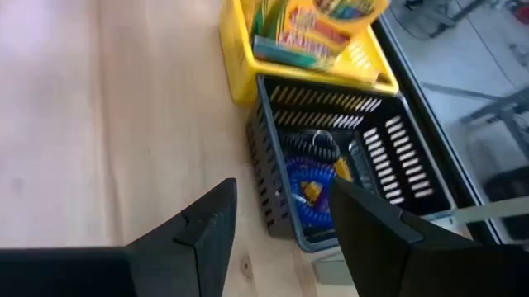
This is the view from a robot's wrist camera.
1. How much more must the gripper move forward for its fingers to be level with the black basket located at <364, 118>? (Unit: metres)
around 0.159 metres
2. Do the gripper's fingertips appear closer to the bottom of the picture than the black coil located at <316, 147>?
yes
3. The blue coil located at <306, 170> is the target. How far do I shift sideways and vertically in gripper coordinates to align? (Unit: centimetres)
right by 2.1 centimetres; down by 3.2 centimetres
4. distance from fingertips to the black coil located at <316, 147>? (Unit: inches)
around 5.2 inches
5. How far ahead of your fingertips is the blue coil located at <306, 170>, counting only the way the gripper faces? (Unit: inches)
around 3.5 inches
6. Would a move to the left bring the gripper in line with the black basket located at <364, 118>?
no
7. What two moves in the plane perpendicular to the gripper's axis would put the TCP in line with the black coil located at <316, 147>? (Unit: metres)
right by 0.035 metres; down by 0.027 metres
